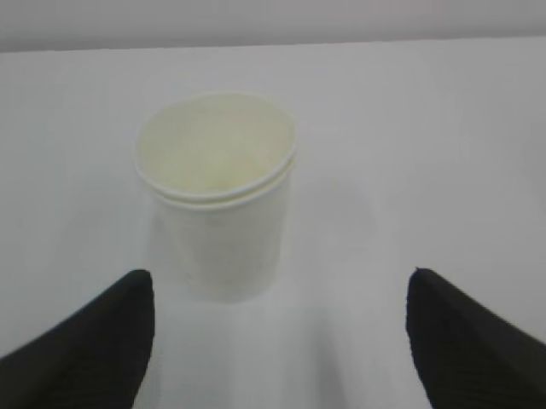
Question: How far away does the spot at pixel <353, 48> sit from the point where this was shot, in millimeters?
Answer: About 453 millimetres.

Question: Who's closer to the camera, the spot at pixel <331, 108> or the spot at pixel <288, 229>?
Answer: The spot at pixel <288, 229>.

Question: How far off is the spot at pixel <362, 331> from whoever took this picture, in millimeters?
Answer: About 208 millimetres.

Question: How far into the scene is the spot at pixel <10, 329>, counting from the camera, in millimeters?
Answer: About 204 millimetres.

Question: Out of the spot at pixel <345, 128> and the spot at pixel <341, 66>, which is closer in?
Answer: The spot at pixel <345, 128>.

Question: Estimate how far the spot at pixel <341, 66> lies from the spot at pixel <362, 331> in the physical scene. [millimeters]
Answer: About 288 millimetres.

